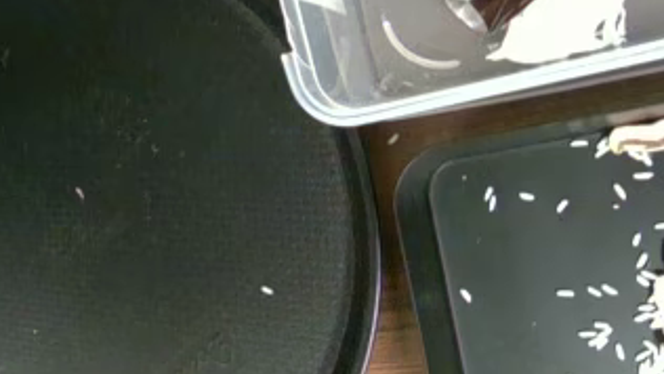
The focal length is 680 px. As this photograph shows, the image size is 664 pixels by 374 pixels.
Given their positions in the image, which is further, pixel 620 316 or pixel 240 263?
pixel 240 263

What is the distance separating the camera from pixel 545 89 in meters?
0.304

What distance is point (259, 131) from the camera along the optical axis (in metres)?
0.343

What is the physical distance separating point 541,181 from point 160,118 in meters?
0.190

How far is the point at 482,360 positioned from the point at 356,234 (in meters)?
0.080

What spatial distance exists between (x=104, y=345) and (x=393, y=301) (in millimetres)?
170

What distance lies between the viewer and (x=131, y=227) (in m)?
0.369

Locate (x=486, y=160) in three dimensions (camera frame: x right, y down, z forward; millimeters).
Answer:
(67, -12, 318)

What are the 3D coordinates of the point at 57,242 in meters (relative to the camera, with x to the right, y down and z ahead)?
(-0.161, 0.033, 0.383)

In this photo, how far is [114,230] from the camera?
371 mm

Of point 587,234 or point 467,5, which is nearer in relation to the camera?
point 467,5

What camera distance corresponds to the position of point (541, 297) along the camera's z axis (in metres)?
0.318

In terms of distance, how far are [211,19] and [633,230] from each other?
216mm

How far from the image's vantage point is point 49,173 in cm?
37.9

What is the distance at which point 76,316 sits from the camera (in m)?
0.385

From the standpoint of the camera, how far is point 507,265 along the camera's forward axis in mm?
320

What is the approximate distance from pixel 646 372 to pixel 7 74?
1.181 ft

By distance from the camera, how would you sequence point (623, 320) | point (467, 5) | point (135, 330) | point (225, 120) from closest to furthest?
point (467, 5), point (623, 320), point (225, 120), point (135, 330)

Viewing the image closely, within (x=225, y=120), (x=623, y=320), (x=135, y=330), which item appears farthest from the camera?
(x=135, y=330)

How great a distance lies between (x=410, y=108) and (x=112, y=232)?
0.214m

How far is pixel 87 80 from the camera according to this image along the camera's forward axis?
0.366m

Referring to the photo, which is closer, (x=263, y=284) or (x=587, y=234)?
(x=587, y=234)

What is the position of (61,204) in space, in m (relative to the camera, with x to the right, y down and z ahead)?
(-0.157, 0.011, 0.379)
